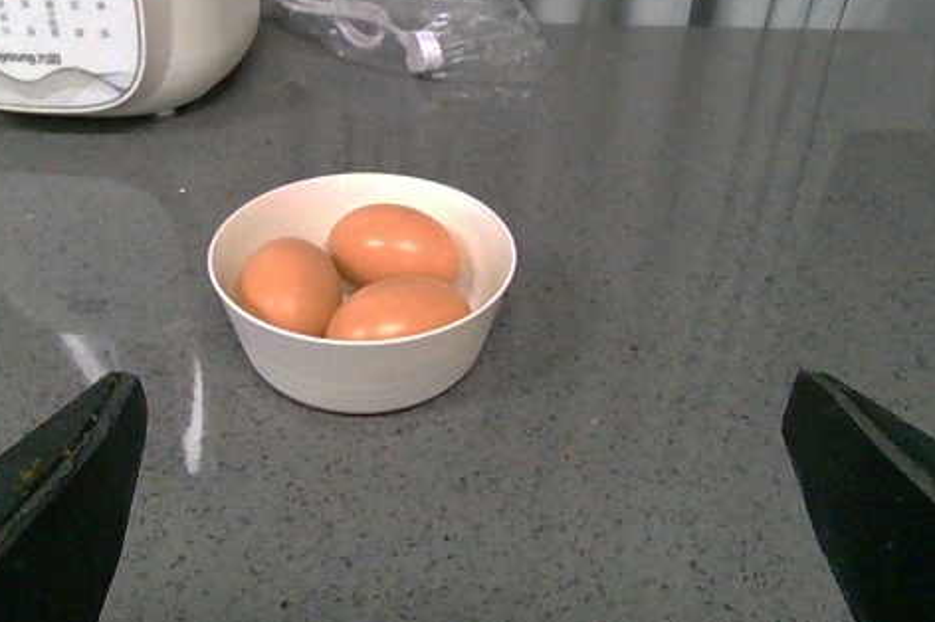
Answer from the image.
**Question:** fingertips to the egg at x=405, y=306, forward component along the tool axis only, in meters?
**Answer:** Around 0.153 meters to go.

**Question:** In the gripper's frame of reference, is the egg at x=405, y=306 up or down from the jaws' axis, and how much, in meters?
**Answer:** The up/down move of the end effector in its own frame that lines it up with the egg at x=405, y=306 is 0.099 meters down.

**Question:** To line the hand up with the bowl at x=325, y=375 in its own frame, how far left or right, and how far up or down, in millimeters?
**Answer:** It's 30 millimeters left and 116 millimeters down in the gripper's frame.

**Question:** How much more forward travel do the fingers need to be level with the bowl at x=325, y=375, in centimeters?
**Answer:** Approx. 13.5 centimeters.

